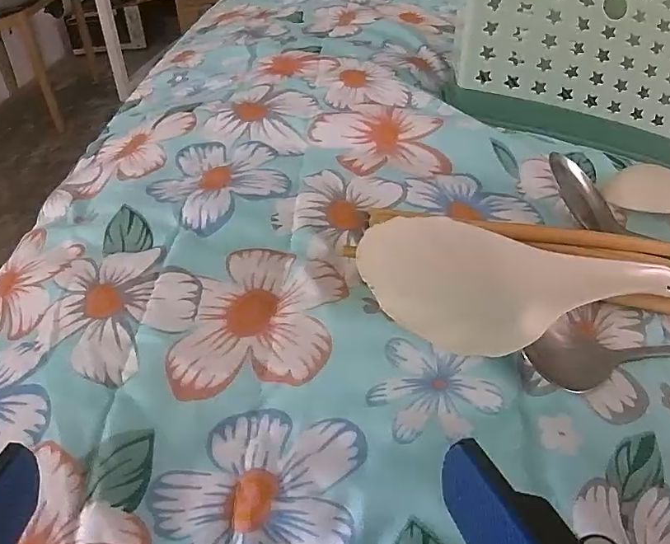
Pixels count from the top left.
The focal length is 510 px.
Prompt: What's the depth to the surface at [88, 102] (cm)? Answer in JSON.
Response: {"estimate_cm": 139.0}

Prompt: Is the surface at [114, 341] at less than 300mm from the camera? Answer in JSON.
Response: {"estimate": true}

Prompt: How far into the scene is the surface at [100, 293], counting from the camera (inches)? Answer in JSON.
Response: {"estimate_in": 7.4}

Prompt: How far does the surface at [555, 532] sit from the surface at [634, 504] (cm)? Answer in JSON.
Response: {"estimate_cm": 9.8}

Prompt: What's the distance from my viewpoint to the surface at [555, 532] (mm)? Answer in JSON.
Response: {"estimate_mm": 75}

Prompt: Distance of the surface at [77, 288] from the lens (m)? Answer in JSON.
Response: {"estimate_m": 0.190}

